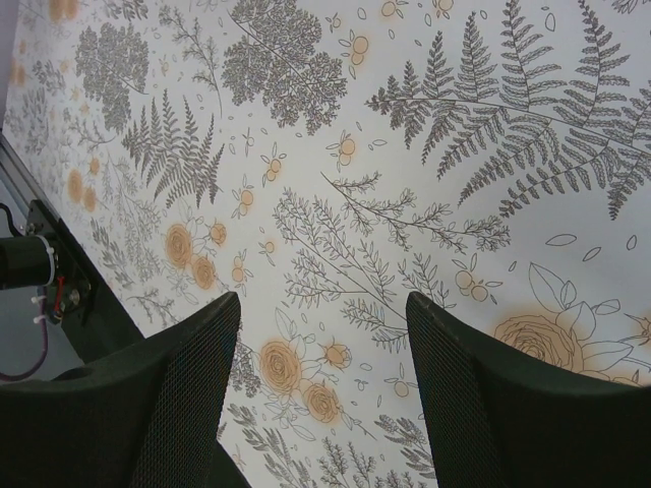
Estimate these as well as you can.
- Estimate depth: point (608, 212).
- 6.8 in
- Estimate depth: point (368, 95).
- 9.3 in
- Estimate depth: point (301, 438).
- 11.2 in
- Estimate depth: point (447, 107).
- 8.2 in
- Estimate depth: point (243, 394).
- 12.6 in
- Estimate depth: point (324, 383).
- 10.6 in
